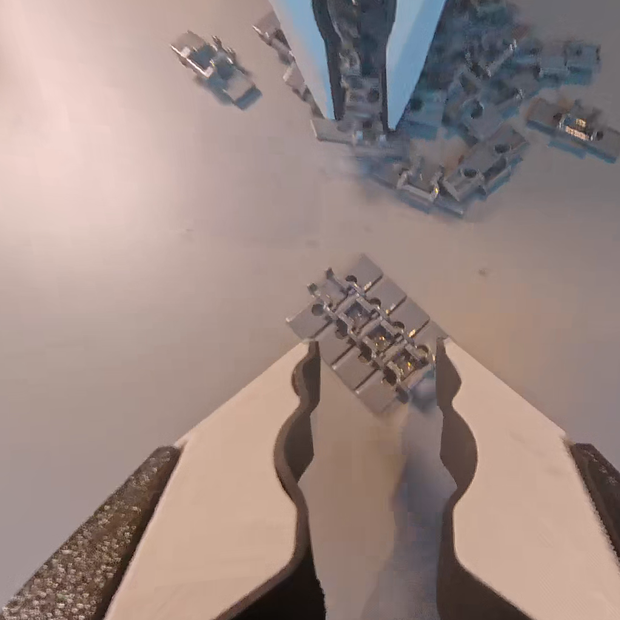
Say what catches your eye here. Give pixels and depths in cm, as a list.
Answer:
- matt grey counter (25, 255): 20.7 cm

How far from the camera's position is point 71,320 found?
0.636ft

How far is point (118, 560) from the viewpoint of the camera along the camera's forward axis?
0.072 metres

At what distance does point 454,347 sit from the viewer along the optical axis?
12.6 centimetres

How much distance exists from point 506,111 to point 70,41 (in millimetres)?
182

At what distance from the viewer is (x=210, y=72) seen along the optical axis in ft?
0.718

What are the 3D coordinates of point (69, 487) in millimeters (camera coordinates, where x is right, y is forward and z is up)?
(-78, 170, -61)

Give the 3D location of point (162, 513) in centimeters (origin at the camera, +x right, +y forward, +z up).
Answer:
(-2.3, 8.0, -3.4)

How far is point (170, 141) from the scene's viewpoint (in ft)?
0.719

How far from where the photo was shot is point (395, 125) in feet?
0.636

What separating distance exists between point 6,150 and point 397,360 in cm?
17.3

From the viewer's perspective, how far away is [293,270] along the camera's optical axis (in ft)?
0.625

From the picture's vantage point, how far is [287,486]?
0.085 meters
